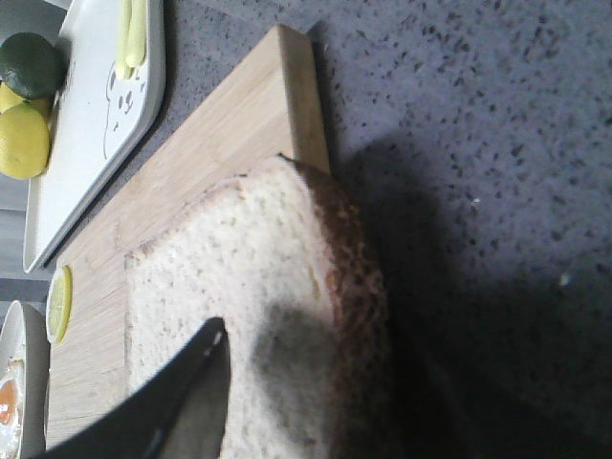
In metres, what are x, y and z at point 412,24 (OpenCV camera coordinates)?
(0.035, -0.061, 0.149)

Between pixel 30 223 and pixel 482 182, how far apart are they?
553 mm

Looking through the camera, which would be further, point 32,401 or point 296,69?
point 32,401

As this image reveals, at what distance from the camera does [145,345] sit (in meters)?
0.190

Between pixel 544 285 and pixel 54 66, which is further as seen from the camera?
pixel 54 66

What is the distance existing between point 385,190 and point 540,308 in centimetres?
5.7

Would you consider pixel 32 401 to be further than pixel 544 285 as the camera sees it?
Yes

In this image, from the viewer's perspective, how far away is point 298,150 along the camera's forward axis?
16.0 centimetres

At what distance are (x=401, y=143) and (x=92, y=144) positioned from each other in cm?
34.4

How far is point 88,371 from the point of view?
0.971 ft

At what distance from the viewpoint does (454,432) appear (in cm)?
6.7

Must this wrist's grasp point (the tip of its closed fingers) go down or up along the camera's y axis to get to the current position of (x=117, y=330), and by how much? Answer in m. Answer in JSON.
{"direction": "down", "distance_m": 0.031}

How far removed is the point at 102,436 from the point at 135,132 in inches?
10.41

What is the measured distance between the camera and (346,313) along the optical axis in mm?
107

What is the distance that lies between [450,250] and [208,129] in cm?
12.7

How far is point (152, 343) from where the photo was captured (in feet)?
0.608

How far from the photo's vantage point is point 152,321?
18.8cm

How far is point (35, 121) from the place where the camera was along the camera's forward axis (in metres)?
0.537

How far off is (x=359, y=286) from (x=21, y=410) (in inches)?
15.06

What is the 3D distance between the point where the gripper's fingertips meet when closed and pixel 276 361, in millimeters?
12

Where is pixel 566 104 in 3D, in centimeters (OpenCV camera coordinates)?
(6.1, -2.6, 11.0)

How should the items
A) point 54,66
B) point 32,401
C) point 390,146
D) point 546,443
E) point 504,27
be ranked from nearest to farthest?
point 546,443
point 504,27
point 390,146
point 32,401
point 54,66

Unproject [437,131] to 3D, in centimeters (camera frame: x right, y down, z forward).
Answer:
(3.9, -2.5, 13.6)

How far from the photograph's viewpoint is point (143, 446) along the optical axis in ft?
0.210

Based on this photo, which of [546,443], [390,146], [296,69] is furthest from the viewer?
[296,69]

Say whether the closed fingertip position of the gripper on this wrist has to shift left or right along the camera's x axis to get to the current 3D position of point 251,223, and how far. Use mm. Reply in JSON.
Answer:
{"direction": "left", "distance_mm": 18}

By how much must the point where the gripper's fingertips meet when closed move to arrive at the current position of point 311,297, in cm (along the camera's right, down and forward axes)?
(-0.1, -1.2, -0.1)
